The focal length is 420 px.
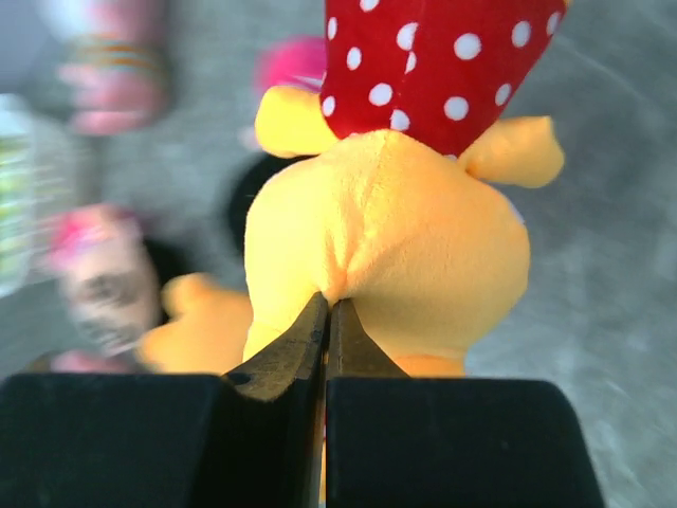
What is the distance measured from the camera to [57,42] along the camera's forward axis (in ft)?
1.899

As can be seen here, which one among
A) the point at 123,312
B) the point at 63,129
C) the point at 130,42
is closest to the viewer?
the point at 123,312

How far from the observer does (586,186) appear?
0.251m

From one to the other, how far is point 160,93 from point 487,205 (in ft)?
1.350

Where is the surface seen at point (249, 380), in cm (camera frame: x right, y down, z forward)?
(-1.7, 2.3, 7.2)

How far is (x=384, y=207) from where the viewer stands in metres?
0.133

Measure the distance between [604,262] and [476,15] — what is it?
184mm

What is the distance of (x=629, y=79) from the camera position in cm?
23.9

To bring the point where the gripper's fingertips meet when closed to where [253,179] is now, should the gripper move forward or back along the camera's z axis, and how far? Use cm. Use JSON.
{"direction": "forward", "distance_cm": 12.4}

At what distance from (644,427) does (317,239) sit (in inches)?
9.20

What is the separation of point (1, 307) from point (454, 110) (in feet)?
2.695

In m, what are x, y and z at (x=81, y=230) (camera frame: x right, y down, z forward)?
(-0.275, -0.022, 0.429)

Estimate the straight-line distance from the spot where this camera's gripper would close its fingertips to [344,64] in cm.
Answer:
8.7

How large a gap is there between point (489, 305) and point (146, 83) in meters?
0.410

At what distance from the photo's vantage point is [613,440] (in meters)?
0.246

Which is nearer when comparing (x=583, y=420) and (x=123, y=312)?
(x=583, y=420)

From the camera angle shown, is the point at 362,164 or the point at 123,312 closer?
the point at 362,164

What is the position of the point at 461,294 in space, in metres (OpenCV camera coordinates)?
(0.038, 0.014, 0.137)

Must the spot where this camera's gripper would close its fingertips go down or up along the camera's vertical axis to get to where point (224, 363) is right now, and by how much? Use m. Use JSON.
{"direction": "down", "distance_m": 0.065}

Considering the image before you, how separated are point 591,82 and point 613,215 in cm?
8.2

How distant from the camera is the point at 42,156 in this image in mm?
473

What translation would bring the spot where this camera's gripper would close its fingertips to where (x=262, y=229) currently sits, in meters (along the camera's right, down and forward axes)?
(-0.026, -0.027, 0.009)

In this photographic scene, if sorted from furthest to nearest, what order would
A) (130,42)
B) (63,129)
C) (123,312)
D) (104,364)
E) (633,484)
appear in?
(63,129)
(104,364)
(130,42)
(123,312)
(633,484)

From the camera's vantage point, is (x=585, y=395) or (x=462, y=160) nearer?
(x=462, y=160)

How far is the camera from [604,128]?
246 mm

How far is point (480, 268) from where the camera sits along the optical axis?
0.137 m

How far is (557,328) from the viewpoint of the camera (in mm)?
260
